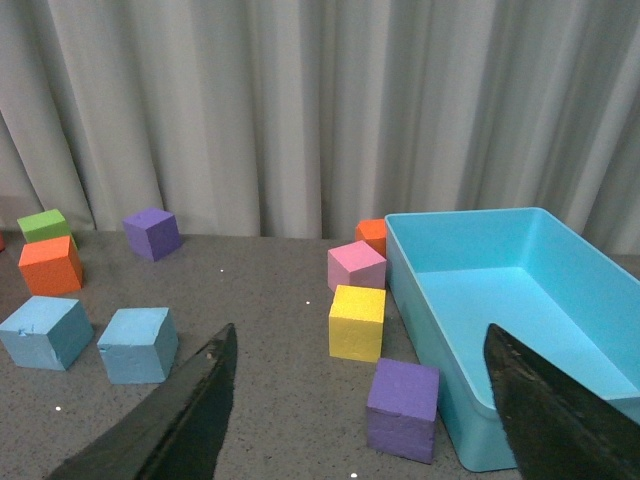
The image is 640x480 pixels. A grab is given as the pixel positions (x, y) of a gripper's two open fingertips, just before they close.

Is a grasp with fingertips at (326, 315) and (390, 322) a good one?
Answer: Yes

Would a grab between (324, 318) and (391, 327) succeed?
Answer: Yes

